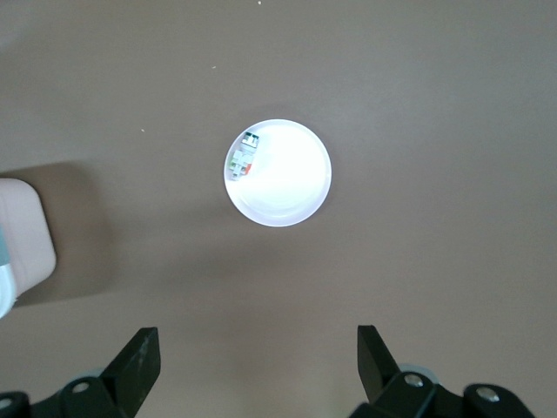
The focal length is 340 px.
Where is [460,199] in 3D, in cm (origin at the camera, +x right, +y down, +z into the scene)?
(31.7, -1.9, 58.9)

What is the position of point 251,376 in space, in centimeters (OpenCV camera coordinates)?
(-5.6, 32.8, 66.0)

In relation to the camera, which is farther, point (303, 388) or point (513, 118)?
point (303, 388)

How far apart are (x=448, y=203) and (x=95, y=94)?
0.652 meters

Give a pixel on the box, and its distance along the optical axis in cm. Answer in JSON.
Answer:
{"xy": [23, 244], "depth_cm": 54.8}

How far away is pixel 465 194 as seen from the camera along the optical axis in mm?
588

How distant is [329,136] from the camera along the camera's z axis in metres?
0.583

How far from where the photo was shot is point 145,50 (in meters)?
0.573

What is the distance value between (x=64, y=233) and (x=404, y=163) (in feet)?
2.091

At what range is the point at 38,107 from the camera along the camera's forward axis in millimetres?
596

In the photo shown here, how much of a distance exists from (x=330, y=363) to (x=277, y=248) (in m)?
0.250

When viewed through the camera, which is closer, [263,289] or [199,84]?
[199,84]

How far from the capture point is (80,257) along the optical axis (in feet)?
2.090

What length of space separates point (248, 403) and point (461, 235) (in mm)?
522

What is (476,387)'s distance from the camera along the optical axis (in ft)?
0.320

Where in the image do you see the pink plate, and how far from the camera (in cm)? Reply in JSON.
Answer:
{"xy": [287, 187], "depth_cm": 59.8}

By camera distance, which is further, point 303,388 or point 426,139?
point 303,388

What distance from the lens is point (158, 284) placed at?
0.638 m

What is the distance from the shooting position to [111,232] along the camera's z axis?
0.627 meters
